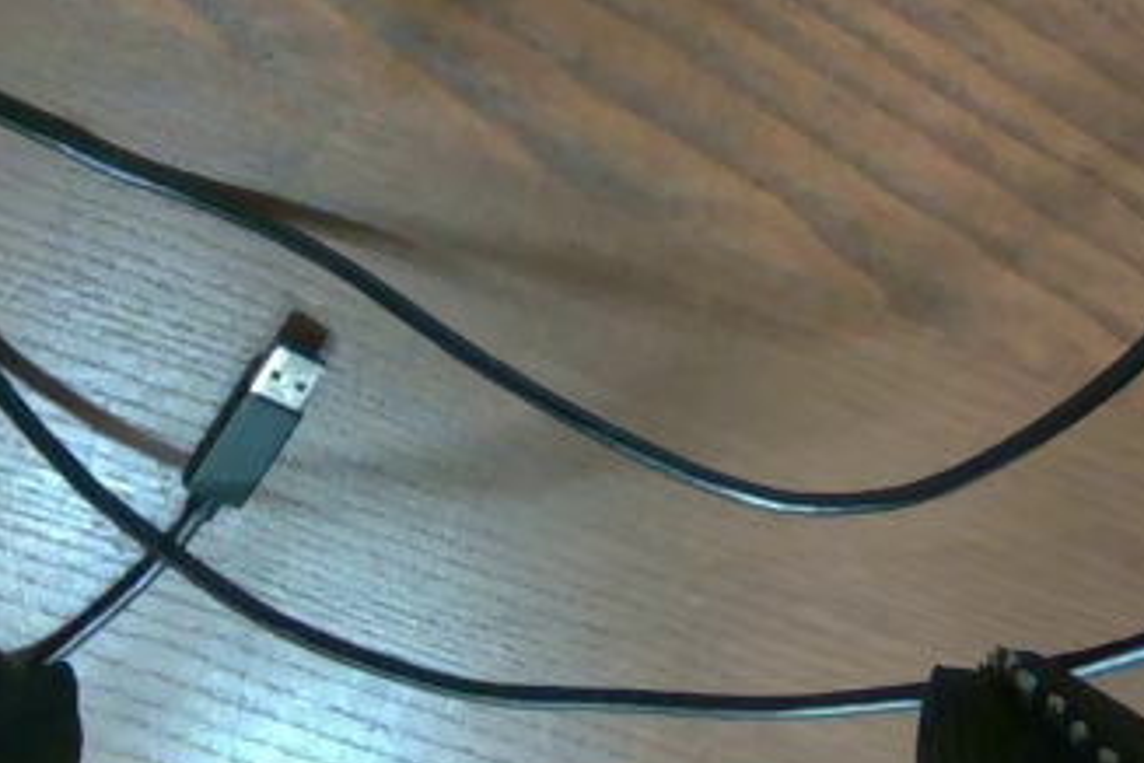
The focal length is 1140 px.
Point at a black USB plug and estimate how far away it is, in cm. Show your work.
Pixel: (260, 418)
Edges: (205, 502), (315, 331)
Size in the image = √((315 − 205)² + (502 − 331)²) = 203 px
True size ≈ 4.4 cm
Distance = focal length × true size ÷ size in the image = 1140 × 4.4 ÷ 203 = 24.7 cm
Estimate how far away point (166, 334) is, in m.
0.25
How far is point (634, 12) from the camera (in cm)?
24.4
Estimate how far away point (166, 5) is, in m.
0.23
